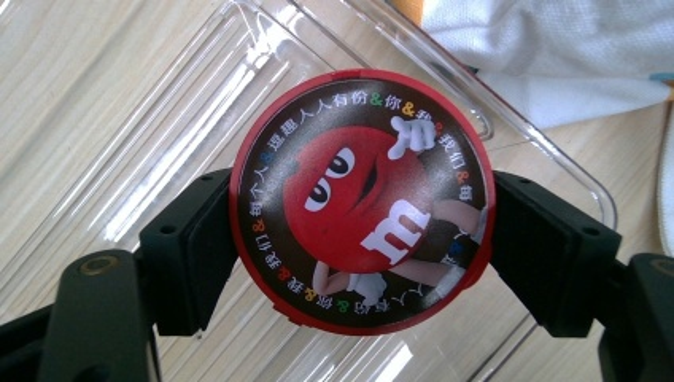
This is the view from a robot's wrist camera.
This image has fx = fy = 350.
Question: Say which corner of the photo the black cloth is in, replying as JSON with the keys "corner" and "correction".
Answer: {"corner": "top right", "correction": "The cloth is mostly white, not black."}

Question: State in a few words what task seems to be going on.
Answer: Picking up or placing a round container

Question: Please report the distance between the lens and point 383,45.
Answer: Looks like 16.1 cm.

Question: Depth estimate for the round red tin at 361,198, please.
Answer: Around 7.3 cm.

Question: What is the direct line distance between the round red tin at 361,198 and point 434,113?
Answer: Around 2.3 cm, point to point.

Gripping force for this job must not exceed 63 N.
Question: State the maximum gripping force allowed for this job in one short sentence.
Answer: The maximum gripping force allowed is 63 N.

Question: Looking at this photo, what's the depth of point 115,237?
Answer: It's roughly 16.6 cm from the lens.

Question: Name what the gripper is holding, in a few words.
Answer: A round red M&M's container

